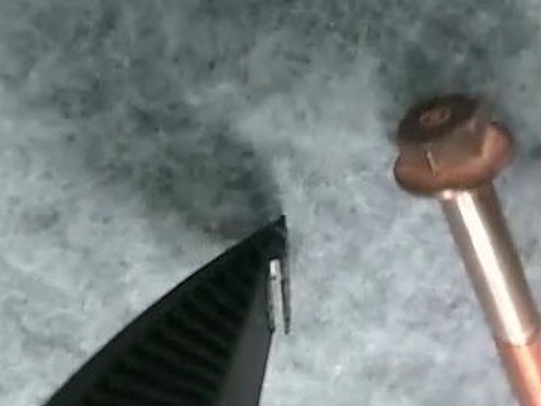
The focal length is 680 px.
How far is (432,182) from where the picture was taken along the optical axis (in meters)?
0.117

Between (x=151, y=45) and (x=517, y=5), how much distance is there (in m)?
0.069

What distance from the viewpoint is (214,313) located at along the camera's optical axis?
0.109m

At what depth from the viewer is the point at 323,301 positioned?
5.45 inches

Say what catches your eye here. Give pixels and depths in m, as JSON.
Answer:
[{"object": "copper hex-head bolt", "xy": [490, 272], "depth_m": 0.126}]

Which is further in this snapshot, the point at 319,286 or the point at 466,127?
the point at 319,286

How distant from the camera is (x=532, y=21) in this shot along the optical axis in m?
0.125

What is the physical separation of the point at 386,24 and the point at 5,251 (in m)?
0.082

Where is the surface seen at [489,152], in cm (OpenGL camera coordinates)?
(3.8, 0.9, -11.6)

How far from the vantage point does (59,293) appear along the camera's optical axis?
0.133 metres

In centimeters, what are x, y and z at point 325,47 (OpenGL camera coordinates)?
(1.0, 2.9, -12.3)

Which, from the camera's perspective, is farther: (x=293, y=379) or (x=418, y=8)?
(x=293, y=379)

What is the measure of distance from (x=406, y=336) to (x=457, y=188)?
0.134 feet

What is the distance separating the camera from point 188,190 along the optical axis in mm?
129

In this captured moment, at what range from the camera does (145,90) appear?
4.82 inches

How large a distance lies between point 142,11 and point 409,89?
0.167 feet

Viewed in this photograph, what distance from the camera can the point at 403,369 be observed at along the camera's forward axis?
14.5cm
